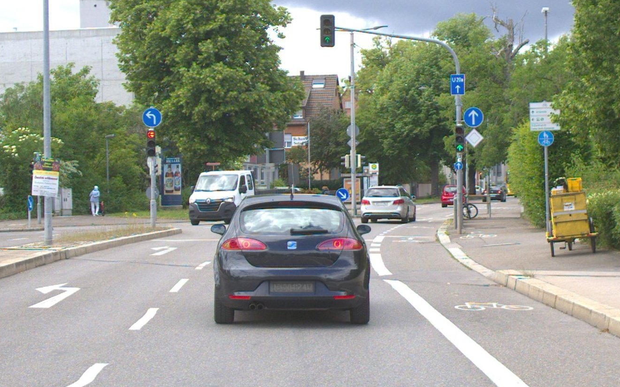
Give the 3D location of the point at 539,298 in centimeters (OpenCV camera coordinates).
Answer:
(320, 146, 2250)

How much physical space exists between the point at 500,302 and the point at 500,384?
8.99 metres

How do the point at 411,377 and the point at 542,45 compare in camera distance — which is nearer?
the point at 411,377

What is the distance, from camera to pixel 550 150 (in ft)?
144

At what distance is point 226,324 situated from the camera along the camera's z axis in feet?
57.8

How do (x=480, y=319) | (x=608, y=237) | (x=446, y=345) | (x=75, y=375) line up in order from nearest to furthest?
(x=75, y=375) → (x=446, y=345) → (x=480, y=319) → (x=608, y=237)

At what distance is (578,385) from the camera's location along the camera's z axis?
1284cm

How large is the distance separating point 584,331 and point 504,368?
150 inches

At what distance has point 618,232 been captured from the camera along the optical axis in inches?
1233

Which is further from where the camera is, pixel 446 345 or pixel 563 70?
pixel 563 70

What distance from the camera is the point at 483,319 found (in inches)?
752

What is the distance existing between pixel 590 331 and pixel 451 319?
2.06m

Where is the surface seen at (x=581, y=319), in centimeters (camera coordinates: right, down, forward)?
(320, 148, 1902)

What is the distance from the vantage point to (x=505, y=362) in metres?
14.5

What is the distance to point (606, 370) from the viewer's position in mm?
13898

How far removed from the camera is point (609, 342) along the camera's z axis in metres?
16.4

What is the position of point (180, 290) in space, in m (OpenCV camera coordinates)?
(-1.95, 1.44, 24.19)

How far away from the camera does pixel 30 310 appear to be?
2001 cm

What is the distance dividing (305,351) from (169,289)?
902 centimetres

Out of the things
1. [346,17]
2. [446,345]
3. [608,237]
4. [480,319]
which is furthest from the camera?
[346,17]

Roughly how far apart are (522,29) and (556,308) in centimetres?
4456

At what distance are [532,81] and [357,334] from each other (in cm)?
4469

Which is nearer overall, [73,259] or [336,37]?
[73,259]
